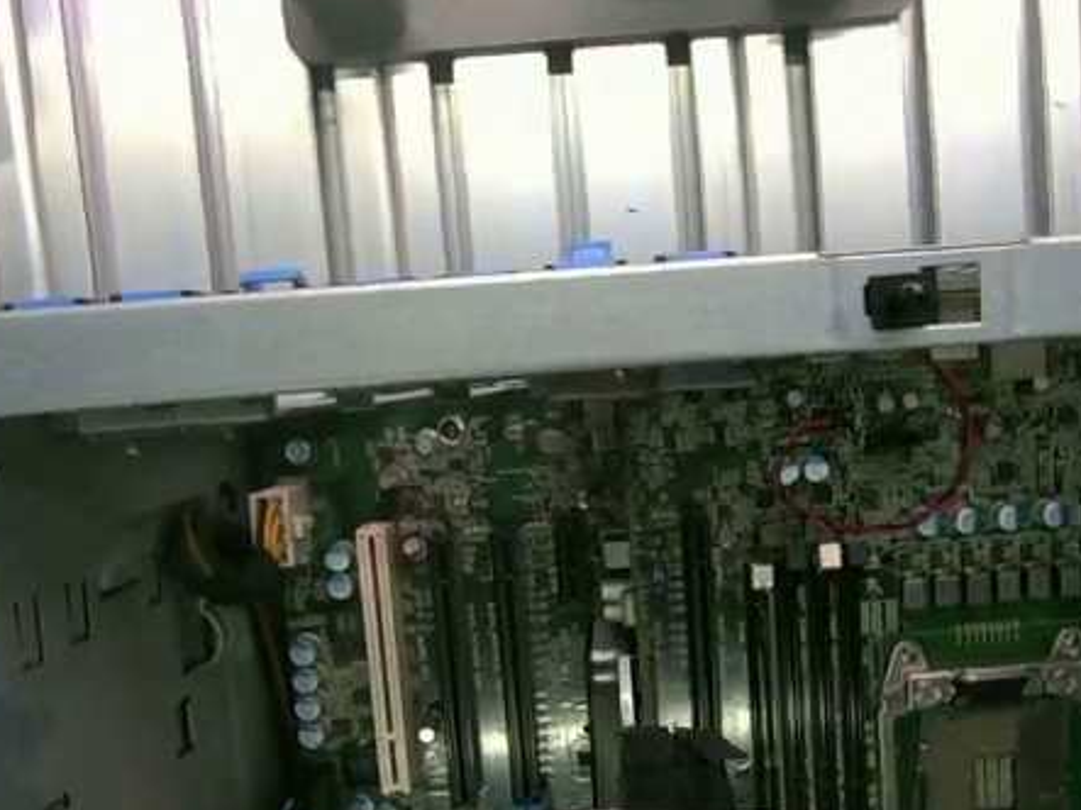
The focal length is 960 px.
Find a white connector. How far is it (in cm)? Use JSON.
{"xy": [377, 537], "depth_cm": 29.9}
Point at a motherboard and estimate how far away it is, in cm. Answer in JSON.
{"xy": [828, 569], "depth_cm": 31.1}
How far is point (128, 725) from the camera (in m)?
0.227
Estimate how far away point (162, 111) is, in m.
0.318
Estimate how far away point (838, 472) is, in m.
0.314
